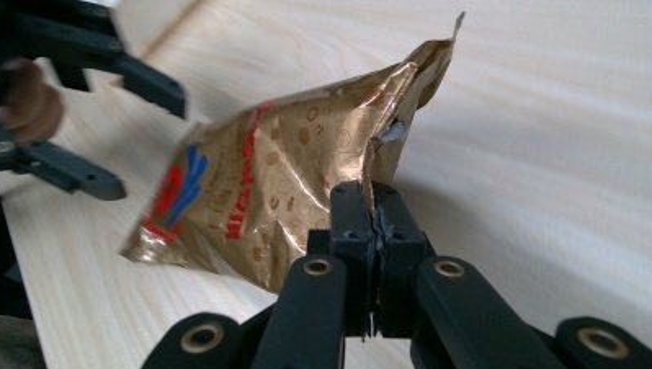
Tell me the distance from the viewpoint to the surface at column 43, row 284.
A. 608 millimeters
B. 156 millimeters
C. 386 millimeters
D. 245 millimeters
D
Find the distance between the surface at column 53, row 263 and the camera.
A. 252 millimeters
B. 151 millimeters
A
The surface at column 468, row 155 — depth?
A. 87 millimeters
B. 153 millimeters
B
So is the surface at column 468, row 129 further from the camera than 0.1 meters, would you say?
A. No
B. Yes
B
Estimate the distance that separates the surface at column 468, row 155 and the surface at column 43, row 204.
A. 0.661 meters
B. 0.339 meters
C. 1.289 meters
B
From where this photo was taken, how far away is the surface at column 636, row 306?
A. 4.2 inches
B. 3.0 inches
A
